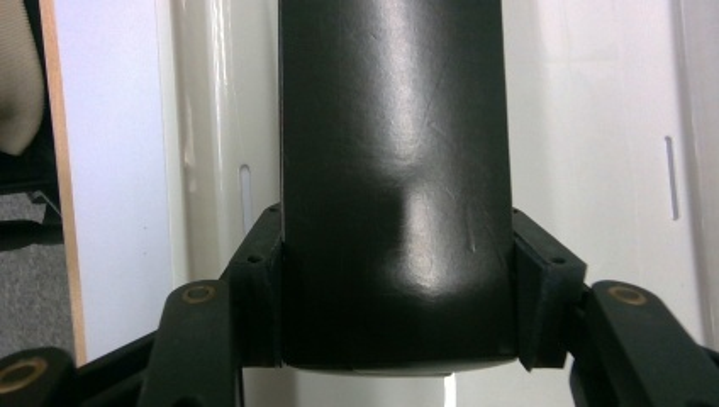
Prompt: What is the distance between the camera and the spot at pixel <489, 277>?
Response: Looks like 0.082 m.

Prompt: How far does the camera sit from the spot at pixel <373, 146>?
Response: I'd say 0.082 m.

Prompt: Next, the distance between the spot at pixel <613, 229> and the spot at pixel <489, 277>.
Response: Estimated: 0.104 m.

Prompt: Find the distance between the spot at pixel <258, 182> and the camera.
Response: It's roughly 0.145 m from the lens.

